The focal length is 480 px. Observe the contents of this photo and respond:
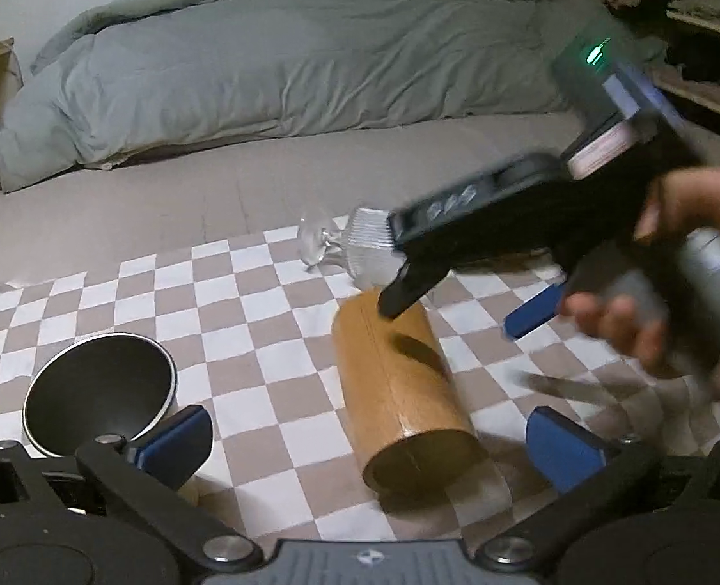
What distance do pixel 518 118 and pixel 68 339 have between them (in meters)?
1.11

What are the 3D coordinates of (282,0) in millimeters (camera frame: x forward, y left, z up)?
(1047, 202, 749)

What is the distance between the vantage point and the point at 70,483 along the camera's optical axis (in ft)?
0.27

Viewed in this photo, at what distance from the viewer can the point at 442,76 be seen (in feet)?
3.54

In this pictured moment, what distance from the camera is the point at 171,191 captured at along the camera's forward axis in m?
0.77

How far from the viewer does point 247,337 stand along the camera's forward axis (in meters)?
0.37

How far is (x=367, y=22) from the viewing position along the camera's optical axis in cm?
107.8

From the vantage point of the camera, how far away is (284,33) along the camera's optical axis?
980 mm

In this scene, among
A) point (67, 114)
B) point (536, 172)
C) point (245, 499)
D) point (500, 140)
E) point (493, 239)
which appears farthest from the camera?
point (500, 140)

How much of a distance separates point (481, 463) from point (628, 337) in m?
0.12

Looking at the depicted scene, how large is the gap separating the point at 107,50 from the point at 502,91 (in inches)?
37.82

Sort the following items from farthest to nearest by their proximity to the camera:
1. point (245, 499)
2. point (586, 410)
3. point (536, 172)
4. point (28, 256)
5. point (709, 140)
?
1. point (709, 140)
2. point (28, 256)
3. point (586, 410)
4. point (245, 499)
5. point (536, 172)

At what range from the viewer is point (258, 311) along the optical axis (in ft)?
1.31

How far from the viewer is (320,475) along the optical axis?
0.27 m

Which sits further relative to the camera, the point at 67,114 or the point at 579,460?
the point at 67,114

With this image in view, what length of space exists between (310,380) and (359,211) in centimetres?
15.2

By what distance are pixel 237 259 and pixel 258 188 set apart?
1.180ft

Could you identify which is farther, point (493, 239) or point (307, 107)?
point (307, 107)

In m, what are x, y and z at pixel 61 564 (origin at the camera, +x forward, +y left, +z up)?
(0.048, 0.041, -0.037)

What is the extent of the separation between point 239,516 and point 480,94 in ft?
3.68

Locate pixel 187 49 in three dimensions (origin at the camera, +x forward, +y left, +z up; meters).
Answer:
(0.898, 0.380, 0.532)

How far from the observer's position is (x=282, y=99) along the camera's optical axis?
0.95 m

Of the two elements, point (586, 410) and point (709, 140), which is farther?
point (709, 140)
